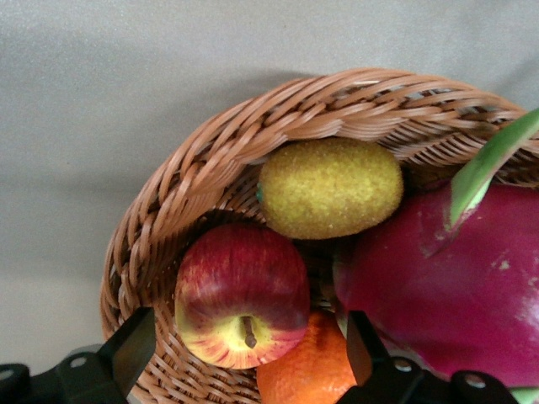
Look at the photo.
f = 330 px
(1) After mirroring the image horizontally, which of the two has the larger x coordinate, the fuzzy yellow-green fruit at <329, 187> or the apple?
Solution: the apple
(2) Which of the dragon fruit at <445, 282> or the fuzzy yellow-green fruit at <329, 187> has the larger y coordinate if y increases downward in the image?
Solution: the dragon fruit
(3) Sliding the fuzzy yellow-green fruit at <329, 187> straight sideways in the image until it meets the dragon fruit at <445, 282>, which direction would it travel: left or right?
Solution: right
(4) To shift a zoomed-in viewing window from the apple over to the dragon fruit at <445, 282>, would the window move left or right?
Solution: right
(5) A scan reads the image's pixels row by row starting from the bottom. Which does it reach first, the apple or the fuzzy yellow-green fruit at <329, 187>?
Solution: the apple
